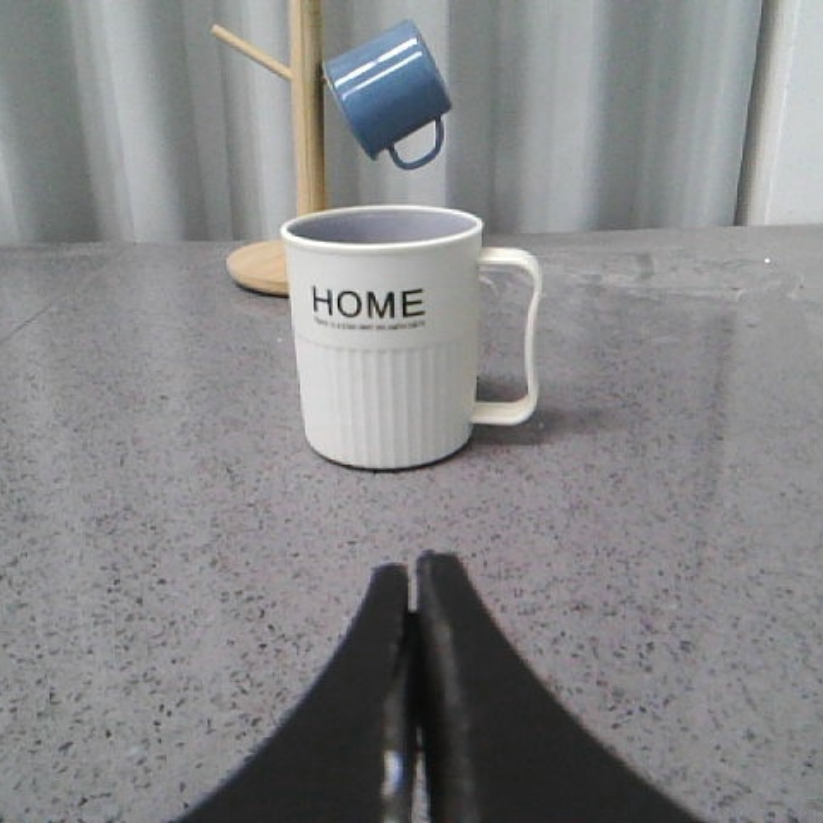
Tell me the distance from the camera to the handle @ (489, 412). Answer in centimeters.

37.3 cm

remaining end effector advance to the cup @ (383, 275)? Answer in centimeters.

21.4 cm

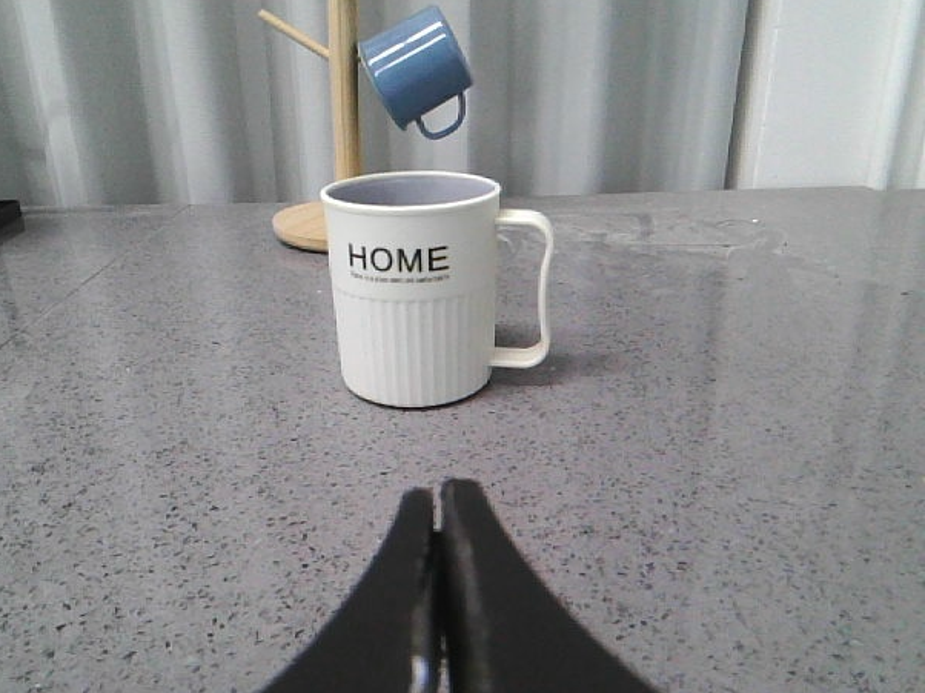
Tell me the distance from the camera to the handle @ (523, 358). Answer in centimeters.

37.1 cm

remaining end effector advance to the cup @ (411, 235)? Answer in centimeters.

21.6 cm

